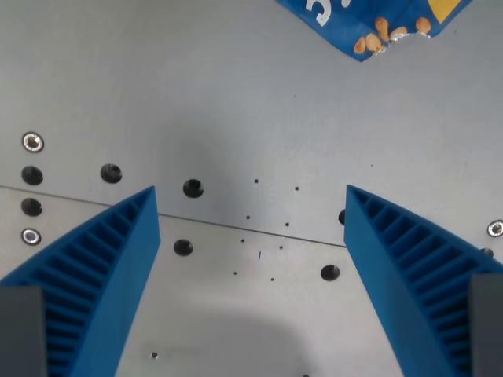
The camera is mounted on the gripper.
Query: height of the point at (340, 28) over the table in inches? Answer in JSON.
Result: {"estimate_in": 0.9}
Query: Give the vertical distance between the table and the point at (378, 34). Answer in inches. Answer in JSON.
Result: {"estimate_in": 1.2}
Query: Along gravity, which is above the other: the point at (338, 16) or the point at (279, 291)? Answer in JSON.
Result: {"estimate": "point at (338, 16)"}
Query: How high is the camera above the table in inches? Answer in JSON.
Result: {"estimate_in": 14.7}
